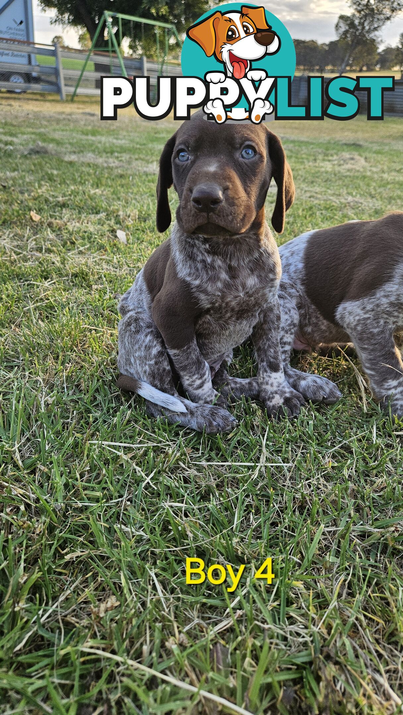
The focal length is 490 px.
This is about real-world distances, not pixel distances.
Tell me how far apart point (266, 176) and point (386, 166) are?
12.1 meters

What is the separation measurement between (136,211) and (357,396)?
4.57 m

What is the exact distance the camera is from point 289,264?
12.5 feet

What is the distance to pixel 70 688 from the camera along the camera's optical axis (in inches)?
63.9

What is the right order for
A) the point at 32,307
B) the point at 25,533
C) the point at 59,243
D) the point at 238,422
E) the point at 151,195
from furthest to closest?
the point at 151,195 > the point at 59,243 > the point at 32,307 > the point at 238,422 > the point at 25,533

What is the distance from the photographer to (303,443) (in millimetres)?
2779

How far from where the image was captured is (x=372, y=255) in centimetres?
324

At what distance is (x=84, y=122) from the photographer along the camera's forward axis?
17047mm

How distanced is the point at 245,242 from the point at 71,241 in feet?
11.3

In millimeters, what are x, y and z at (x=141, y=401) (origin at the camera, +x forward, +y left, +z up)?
(3189, 394, -288)

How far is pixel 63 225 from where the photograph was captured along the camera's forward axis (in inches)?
242

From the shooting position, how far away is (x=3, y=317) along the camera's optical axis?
4.08m

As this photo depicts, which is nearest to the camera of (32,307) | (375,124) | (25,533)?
(25,533)

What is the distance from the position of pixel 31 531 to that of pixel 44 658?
0.59m

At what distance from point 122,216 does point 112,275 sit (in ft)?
6.93

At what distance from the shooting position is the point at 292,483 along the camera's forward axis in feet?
8.24

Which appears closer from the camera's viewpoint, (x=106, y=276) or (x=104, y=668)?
(x=104, y=668)

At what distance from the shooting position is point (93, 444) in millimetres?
2717

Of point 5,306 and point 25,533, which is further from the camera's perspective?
point 5,306

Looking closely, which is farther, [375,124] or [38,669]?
[375,124]

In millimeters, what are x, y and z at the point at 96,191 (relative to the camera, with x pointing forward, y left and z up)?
(7699, 1666, 2631)

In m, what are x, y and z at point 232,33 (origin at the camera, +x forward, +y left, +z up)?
(4.34, -0.28, 2.89)

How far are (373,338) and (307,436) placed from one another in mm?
865
